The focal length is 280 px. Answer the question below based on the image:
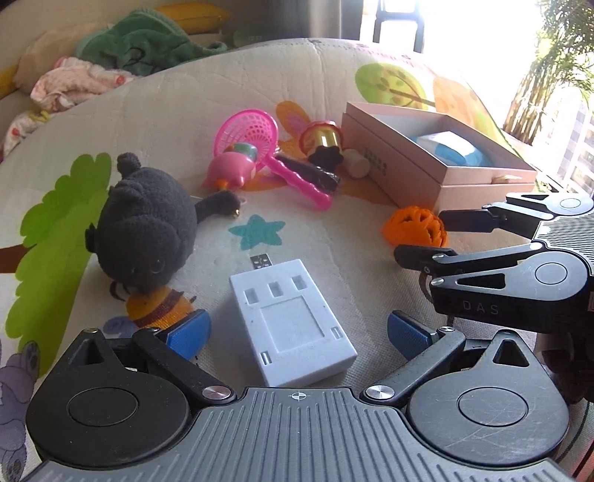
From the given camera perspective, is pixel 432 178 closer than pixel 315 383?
No

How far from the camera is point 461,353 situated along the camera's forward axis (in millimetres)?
79

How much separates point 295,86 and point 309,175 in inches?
7.39

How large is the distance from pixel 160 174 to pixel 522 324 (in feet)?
0.73

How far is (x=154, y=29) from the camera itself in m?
0.57

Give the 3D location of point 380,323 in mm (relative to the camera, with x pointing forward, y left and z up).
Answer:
(165, -52, -50)

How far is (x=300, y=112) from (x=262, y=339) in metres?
0.33

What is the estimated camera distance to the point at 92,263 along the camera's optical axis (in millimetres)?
185

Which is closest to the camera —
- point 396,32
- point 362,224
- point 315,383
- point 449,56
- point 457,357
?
point 457,357

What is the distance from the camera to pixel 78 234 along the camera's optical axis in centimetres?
21.0

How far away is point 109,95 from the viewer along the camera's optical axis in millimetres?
292

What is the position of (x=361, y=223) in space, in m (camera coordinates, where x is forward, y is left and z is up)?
(0.242, -0.056, 0.019)

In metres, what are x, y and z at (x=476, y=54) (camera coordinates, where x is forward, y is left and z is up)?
(1.561, -1.510, 1.615)

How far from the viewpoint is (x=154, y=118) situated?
0.988 ft

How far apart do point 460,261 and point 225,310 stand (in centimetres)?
14.4

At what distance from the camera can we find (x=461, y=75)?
20.38 inches

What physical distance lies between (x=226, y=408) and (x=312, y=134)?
29.6 cm

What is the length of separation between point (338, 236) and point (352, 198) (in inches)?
2.50

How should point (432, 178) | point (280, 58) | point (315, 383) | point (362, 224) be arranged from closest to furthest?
1. point (315, 383)
2. point (432, 178)
3. point (362, 224)
4. point (280, 58)

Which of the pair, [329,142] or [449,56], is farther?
[449,56]

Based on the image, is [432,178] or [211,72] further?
[211,72]

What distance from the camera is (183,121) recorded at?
12.33 inches

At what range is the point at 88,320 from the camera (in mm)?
146
